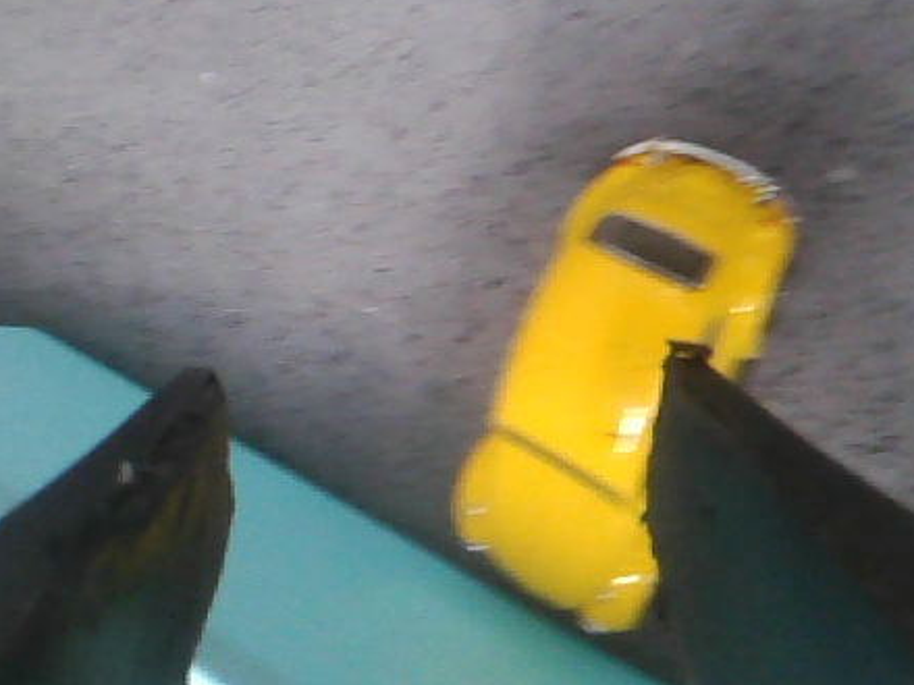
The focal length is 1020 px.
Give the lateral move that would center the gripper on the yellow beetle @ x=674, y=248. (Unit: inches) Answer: 2.0 inches right or so.
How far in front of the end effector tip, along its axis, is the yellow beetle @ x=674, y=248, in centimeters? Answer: Close to 9.2 centimeters.
